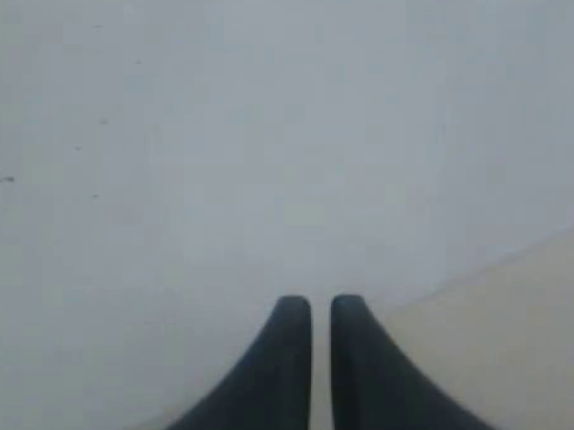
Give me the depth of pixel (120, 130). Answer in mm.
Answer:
574 millimetres
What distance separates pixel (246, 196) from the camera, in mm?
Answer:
649 millimetres
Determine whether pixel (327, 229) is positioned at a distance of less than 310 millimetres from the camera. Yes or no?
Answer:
No
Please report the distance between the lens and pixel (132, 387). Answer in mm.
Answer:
684 millimetres
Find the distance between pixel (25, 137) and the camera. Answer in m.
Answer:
0.547 metres
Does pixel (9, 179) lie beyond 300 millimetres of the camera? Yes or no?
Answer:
Yes
